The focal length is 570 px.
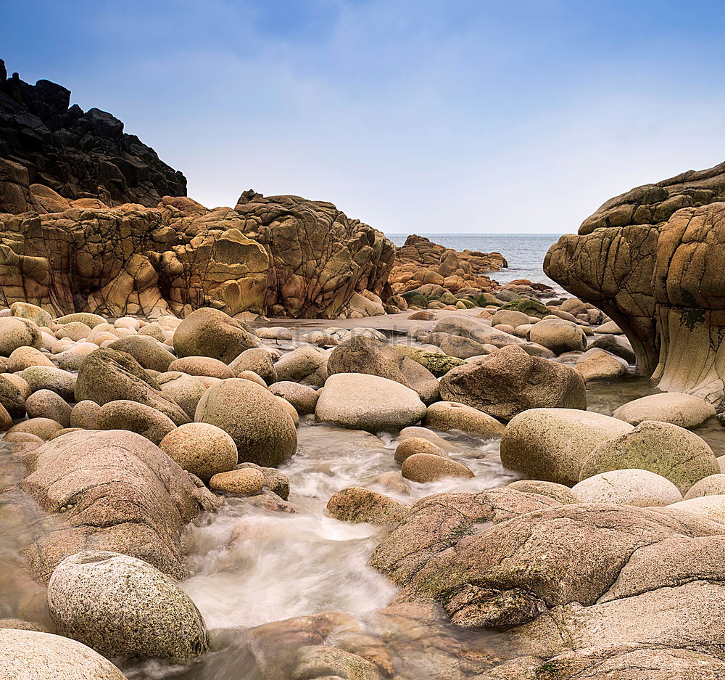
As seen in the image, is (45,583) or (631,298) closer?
(45,583)

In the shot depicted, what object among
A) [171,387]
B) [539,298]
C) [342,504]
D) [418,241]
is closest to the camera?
[342,504]

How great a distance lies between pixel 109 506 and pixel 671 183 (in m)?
11.8

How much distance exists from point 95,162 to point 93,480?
39392 mm

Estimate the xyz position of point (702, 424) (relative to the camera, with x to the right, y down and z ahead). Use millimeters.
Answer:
(4774, 1182, 8070)

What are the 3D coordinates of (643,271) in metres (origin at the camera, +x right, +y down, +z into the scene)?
(5.14, -1.26, 10.51)

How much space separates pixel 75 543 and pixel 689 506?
3479 mm

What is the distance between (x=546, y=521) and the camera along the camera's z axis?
9.00 ft

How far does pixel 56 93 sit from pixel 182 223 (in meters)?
39.3

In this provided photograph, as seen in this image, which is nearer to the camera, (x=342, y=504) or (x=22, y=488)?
(x=22, y=488)

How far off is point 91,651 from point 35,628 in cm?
63

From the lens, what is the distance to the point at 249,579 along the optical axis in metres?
3.40

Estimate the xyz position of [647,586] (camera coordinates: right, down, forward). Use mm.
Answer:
(1114, 963, 2242)

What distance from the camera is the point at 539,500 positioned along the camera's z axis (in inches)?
140

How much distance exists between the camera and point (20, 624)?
2334 millimetres

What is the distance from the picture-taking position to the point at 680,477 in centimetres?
476

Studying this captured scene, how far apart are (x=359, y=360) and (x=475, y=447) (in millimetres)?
2603

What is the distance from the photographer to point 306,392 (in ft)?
27.4

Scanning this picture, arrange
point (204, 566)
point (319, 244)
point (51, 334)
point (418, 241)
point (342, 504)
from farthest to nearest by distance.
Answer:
point (418, 241)
point (319, 244)
point (51, 334)
point (342, 504)
point (204, 566)

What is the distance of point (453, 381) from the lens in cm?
861

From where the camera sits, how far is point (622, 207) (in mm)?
11211

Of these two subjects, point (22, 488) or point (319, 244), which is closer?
point (22, 488)

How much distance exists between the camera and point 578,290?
37.9 ft
